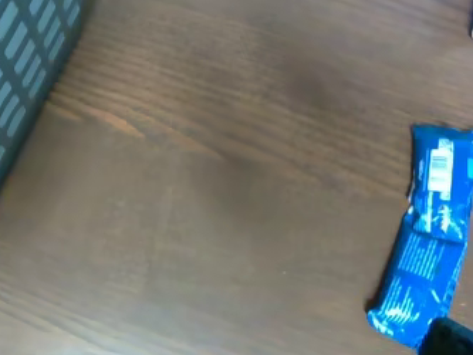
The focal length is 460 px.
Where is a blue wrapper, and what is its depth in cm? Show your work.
Pixel: (432, 240)
Edge pixels: (402, 343), (454, 129)
Size in pixels = sqrt((454 - 402)^2 + (343 - 129)^2) = 220 px
True size: about 19.0 cm
Distance = focal length * true size / size in pixels = 460 * 19.0 / 220 = 39.7 cm
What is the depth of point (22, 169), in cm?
41.4
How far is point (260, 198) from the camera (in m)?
0.408
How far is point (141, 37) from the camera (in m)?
0.449
